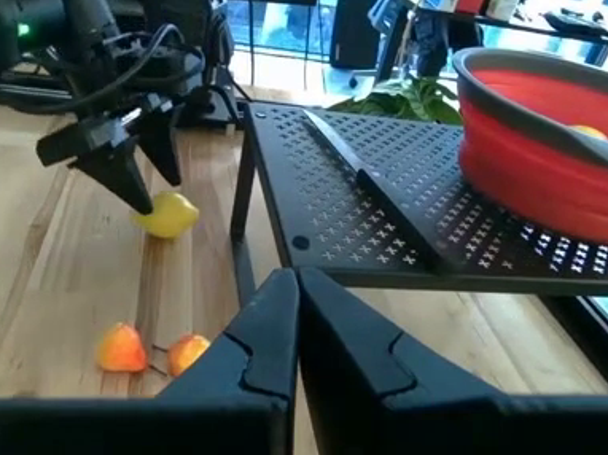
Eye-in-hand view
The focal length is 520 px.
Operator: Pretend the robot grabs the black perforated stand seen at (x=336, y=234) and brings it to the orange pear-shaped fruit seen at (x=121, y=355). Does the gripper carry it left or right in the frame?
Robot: left
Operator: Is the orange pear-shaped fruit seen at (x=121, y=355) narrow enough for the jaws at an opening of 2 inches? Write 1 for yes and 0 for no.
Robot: 1
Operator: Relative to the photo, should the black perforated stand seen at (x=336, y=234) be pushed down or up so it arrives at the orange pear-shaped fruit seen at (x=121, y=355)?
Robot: down
